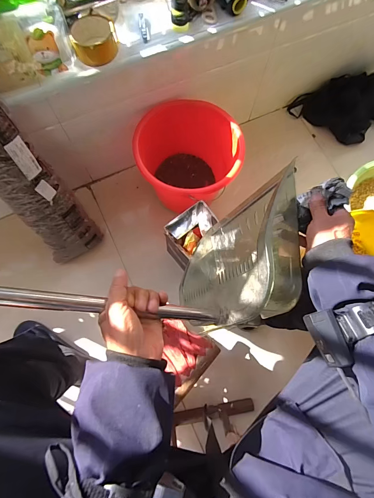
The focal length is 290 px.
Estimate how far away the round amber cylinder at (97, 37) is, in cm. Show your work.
Edge pixels: (94, 13), (94, 67)
Real size ~ 11.6 cm
Apparent size = 67 - 13 = 54 px
Distance from the camera = focal length * real size / apparent size = 290 * 11.6 / 54 = 62.3 cm
